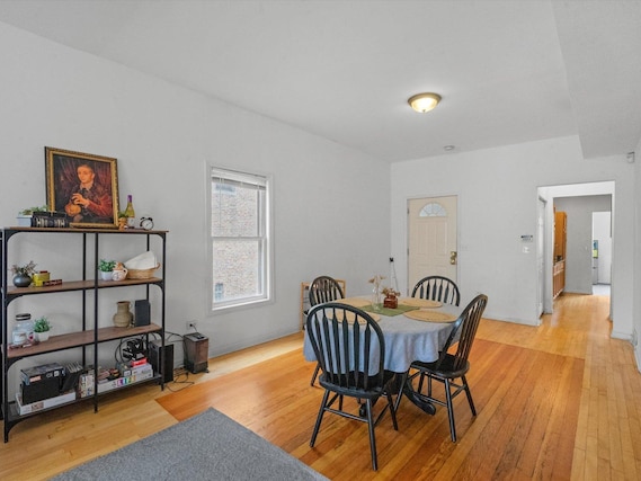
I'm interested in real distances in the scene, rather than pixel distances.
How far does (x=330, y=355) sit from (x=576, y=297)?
7677 mm

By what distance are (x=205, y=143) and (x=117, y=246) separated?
1362mm

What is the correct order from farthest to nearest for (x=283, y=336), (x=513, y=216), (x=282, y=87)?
(x=513, y=216)
(x=283, y=336)
(x=282, y=87)

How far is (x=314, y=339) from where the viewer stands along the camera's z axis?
6.88 ft

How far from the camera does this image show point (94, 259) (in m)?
2.83

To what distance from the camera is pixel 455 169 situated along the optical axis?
5.77 metres

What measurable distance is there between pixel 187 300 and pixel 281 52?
2.46m

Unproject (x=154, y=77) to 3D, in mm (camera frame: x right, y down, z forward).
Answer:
(-1557, -1536, 3185)

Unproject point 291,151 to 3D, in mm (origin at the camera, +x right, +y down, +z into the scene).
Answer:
(-390, -1183, 4519)

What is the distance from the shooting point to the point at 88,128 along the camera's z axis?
280cm

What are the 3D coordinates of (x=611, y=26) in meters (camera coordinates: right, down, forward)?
(1.46, -1.08, 1.73)

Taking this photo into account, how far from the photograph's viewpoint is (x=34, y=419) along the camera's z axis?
240 cm

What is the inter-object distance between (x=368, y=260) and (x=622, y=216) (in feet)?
11.3

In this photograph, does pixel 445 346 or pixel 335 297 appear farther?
pixel 335 297

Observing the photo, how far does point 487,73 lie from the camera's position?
3039mm

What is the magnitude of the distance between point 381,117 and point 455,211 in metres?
2.45

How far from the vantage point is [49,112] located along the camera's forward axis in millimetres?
2608

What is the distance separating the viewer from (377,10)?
2223 mm

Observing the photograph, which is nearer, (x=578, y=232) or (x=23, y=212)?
(x=23, y=212)

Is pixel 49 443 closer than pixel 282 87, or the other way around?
pixel 49 443

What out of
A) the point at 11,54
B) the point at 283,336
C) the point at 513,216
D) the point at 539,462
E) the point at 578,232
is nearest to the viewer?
the point at 539,462

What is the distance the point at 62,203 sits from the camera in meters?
2.62

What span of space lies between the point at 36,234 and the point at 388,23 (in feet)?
9.79
